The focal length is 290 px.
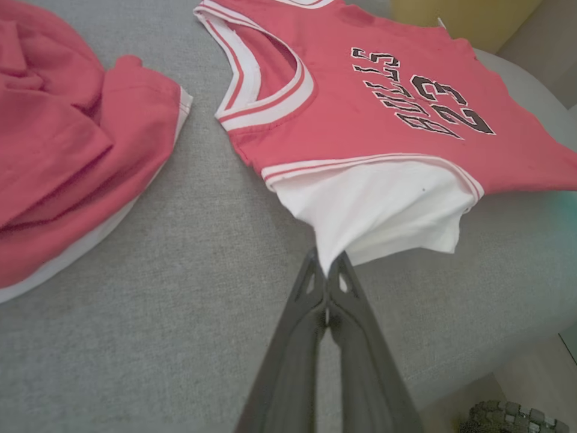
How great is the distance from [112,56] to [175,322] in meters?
0.196

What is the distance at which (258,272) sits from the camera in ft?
0.597

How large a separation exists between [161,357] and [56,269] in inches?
2.59

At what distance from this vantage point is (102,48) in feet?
0.753

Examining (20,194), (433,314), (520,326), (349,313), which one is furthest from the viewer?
(520,326)

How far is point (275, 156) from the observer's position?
7.93 inches

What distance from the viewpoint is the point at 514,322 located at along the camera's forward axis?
24.1 centimetres

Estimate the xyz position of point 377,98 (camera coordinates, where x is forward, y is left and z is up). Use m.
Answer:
(0.275, -0.085, 0.112)

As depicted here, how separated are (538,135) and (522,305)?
24.1 cm

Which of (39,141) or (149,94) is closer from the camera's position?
(39,141)

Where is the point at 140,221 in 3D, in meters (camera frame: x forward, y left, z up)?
(0.176, 0.083, -0.003)

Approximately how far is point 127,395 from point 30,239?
8.3 centimetres

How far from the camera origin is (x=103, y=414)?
139mm

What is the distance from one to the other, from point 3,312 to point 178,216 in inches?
3.51

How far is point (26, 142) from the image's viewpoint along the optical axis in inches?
5.53

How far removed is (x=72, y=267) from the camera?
6.18 inches

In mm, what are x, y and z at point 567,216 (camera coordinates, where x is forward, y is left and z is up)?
(321, -347, 2)

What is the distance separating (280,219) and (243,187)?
0.107ft

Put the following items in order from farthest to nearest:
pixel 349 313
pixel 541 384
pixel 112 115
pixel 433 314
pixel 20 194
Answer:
1. pixel 541 384
2. pixel 433 314
3. pixel 112 115
4. pixel 20 194
5. pixel 349 313

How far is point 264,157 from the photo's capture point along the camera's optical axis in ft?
0.662

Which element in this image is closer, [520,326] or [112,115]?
[112,115]

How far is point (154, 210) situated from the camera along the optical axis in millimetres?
180

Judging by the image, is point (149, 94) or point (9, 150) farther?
point (149, 94)
